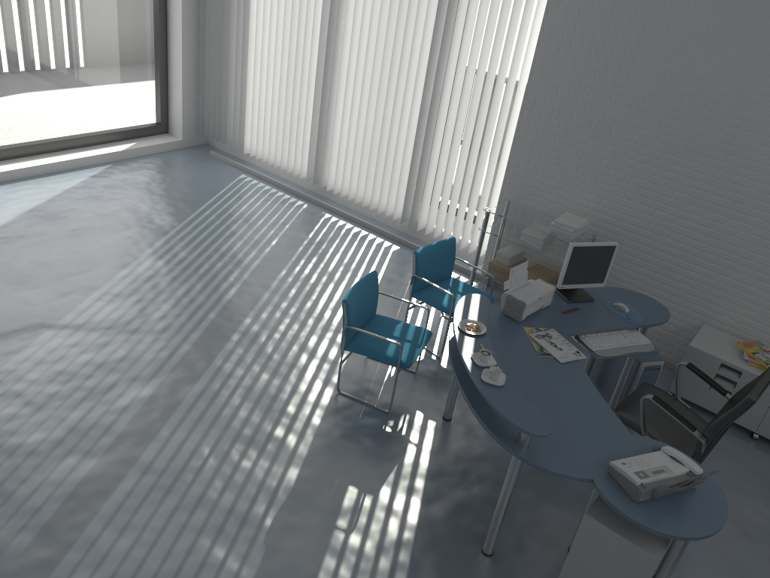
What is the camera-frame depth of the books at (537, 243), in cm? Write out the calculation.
Edge pixels: (519, 240), (553, 241)
Actual span across the line of sight ≈ 27.3 cm
Span in the image = sqrt((553 - 519)^2 + (241 - 240)^2) = 34 px
Focal length ≈ 670 px
Distance from the camera = focal length * actual span / span in the image = 670 * 27.3 / 34 = 538.0 cm
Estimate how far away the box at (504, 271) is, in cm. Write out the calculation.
Edge pixels: (498, 282), (524, 257)
Actual span across the line of sight ≈ 31.0 cm
Span in the image = sqrt((524 - 498)^2 + (282 - 257)^2) = 36 px
Distance from the camera = focal length * actual span / span in the image = 670 * 31.0 / 36 = 576.9 cm
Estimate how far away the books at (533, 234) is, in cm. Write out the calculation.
Edge pixels: (521, 231), (547, 238)
Actual span across the line of sight ≈ 22.4 cm
Span in the image = sqrt((547 - 521)^2 + (238 - 231)^2) = 27 px
Distance from the camera = focal length * actual span / span in the image = 670 * 22.4 / 27 = 555.9 cm
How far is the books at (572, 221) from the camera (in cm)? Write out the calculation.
Edge pixels: (552, 222), (588, 222)
Actual span across the line of sight ≈ 28.7 cm
Span in the image = 588 - 552 = 36 px
Distance from the camera = focal length * actual span / span in the image = 670 * 28.7 / 36 = 534.1 cm
